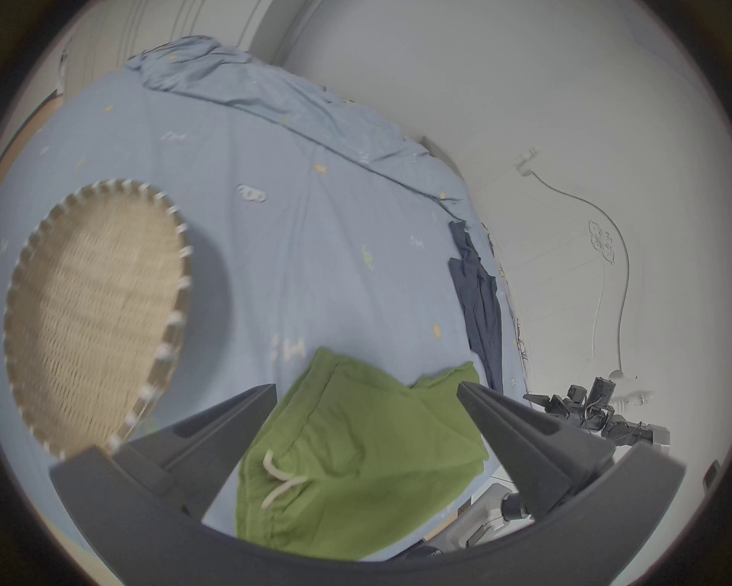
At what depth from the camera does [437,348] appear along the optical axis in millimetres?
407

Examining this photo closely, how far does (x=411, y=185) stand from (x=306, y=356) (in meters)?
0.629

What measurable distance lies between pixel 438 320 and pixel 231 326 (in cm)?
40.9

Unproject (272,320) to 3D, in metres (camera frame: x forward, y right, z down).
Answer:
(0.235, -0.119, 0.036)

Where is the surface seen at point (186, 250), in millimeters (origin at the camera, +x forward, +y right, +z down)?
(133, -157, -37)

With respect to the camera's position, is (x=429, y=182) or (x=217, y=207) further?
(x=429, y=182)

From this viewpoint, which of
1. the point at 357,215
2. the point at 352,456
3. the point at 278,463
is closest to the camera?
the point at 278,463

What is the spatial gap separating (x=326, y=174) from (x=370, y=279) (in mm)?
268

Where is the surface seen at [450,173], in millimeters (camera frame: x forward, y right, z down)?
(812, 406, -572)

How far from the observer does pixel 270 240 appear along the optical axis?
0.273 m

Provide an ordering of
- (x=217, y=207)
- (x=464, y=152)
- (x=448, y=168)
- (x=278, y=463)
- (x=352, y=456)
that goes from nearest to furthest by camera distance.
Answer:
(x=278, y=463) < (x=352, y=456) < (x=217, y=207) < (x=448, y=168) < (x=464, y=152)

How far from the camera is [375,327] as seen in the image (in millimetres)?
329

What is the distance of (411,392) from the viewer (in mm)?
283

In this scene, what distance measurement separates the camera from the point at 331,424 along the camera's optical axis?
0.640 ft

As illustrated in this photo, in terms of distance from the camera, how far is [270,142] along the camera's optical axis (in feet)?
1.115

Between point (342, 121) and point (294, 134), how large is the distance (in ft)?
0.530

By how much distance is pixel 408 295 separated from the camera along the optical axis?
41.3 cm

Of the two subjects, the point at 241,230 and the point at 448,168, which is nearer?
the point at 241,230

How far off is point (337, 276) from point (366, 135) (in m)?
0.487

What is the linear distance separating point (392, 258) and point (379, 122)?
57.7 cm

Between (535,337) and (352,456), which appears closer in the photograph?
(352,456)

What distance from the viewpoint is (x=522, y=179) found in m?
0.875

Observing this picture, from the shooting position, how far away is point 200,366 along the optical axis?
0.550 feet
